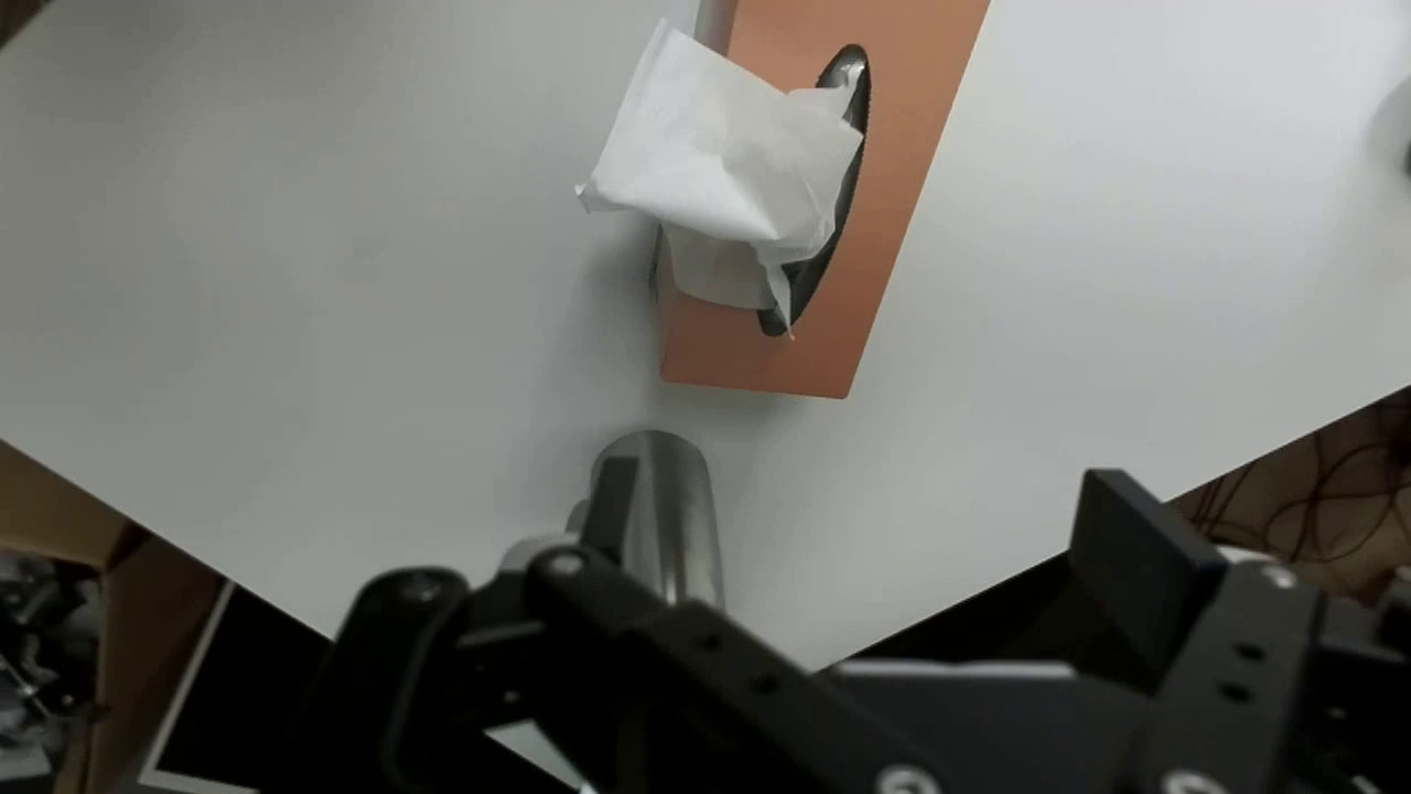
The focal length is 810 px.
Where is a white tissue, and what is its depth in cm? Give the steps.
Pixel: (718, 154)
Edges: (609, 136), (834, 213)
Apparent span = sqrt((834 - 609)^2 + (213 - 136)^2) = 238 px
Physical span ≈ 10.1 cm
Depth = focal length * physical span / apparent span = 810 * 10.1 / 238 = 34.4 cm
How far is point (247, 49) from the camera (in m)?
0.455
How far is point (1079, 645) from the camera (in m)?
0.900
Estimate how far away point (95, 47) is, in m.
0.447
